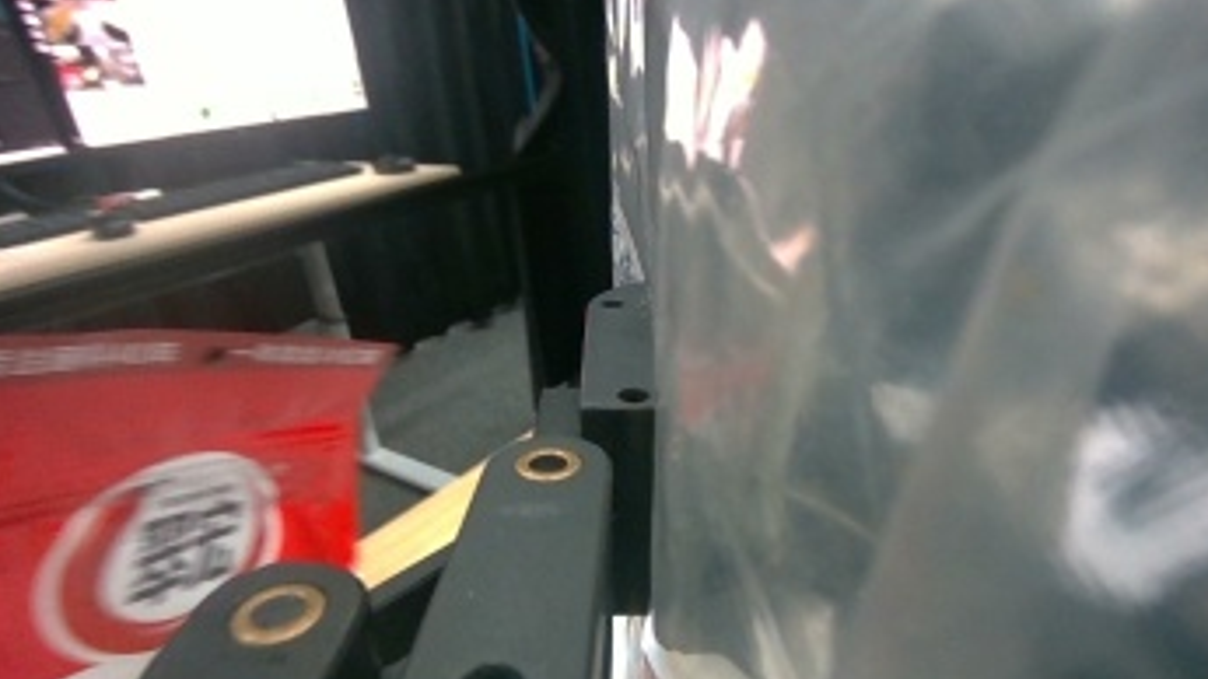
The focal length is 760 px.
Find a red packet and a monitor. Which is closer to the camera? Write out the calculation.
Red packet: pixel (131, 460), depth: about 21.9 cm
Monitor: pixel (197, 47), depth: about 144.8 cm
Comparison: 21.9 < 144.8
Answer: red packet
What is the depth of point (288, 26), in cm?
159.6
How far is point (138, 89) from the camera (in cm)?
138.1
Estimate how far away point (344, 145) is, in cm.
179.5
